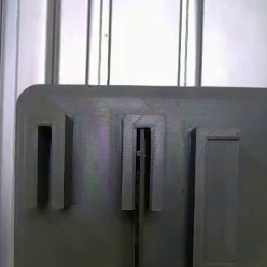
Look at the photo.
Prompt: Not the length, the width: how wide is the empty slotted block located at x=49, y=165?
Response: 0.6 inches

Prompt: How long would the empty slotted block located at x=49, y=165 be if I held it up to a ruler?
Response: 1.3 inches

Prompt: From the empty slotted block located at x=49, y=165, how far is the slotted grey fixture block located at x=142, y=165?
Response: 1.4 inches

